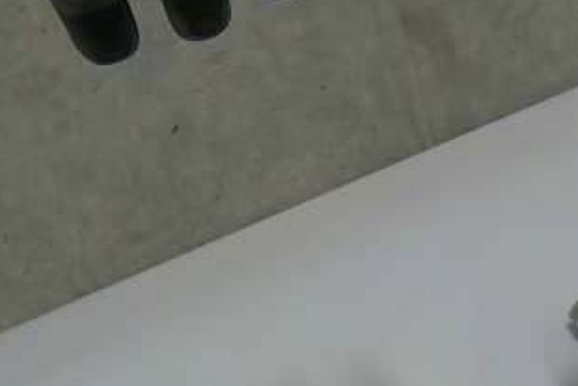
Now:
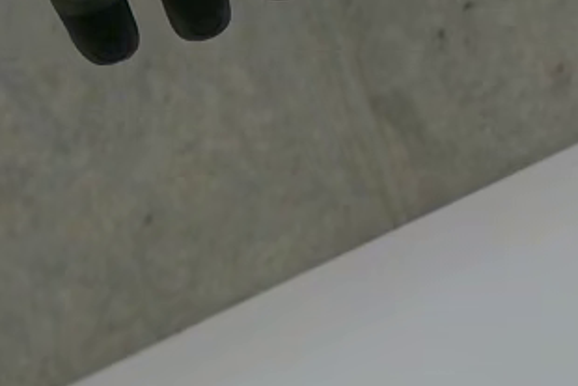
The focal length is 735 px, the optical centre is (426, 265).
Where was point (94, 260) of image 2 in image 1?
[120, 168]
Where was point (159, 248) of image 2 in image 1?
[185, 160]
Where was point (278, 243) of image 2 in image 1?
[304, 160]
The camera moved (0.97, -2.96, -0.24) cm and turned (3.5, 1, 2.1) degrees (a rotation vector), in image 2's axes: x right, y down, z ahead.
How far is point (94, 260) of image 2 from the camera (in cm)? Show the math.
Match in image 1: (120, 168)
Lens distortion: small
Corrected for the turn = (120, 168) rotated by (-3.5, -1, -2.1) degrees = (104, 224)
Parallax in y = 224 - 260 = -36 px
Pixels from centre = 224 - 265 = -41 px
Depth = (focal length · move down - pixels from centre · move ahead) / parallax = (735 · (-2.96) - (-41) · (-0.24)) / (-36) = (-2175.6 - 9.84) / (-36) = -2185.44 / (-36) = 60.7 cm
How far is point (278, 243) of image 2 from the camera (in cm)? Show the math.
Match in image 1: (304, 160)
Lens distortion: small
Corrected for the turn = (304, 160) rotated by (-3.5, -1, -2.1) degrees = (289, 210)
Parallax in y = 210 - 243 = -33 px
Pixels from centre = 210 - 265 = -55 px
Depth = (focal length · move down - pixels from centre · move ahead) / parallax = (735 · (-2.96) - (-55) · (-0.24)) / (-33) = (-2175.6 - 13.2) / (-33) = -2188.8 / (-33) = 66.3 cm
